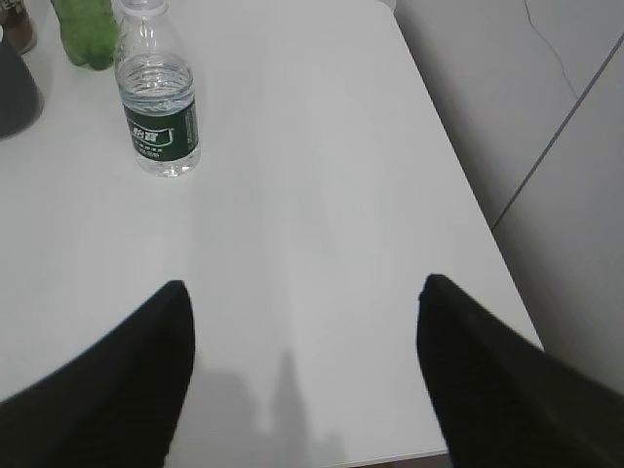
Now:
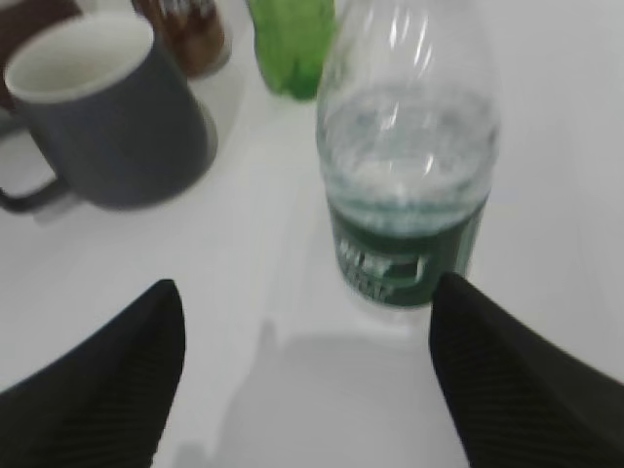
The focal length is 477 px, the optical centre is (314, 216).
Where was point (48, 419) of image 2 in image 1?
on the gripper
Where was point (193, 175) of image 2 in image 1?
[30, 115]
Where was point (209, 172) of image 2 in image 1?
[40, 113]
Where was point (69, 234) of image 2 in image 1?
out of view
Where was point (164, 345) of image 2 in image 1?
on the gripper
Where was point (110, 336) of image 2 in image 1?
on the gripper
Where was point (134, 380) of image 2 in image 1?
on the gripper
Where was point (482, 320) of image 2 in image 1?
on the gripper
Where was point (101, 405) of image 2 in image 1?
on the gripper
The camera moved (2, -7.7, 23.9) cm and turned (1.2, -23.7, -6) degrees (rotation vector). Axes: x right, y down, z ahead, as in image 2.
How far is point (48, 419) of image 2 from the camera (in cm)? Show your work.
In image 1: it moves with the camera, so can't triangulate
Depth ≈ 6.5 cm
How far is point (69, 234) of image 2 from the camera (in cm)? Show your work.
In image 1: out of view, so can't triangulate
Depth ≈ 27.3 cm
